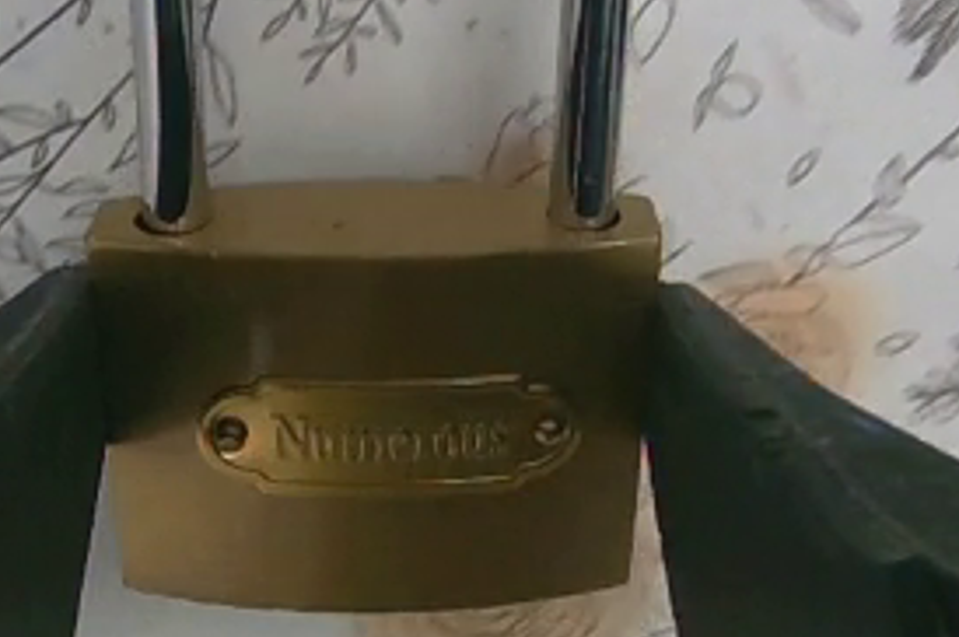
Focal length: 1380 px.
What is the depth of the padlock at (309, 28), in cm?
12.9
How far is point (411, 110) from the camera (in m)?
0.150
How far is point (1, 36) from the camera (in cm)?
13.9
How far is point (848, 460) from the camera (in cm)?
9.4
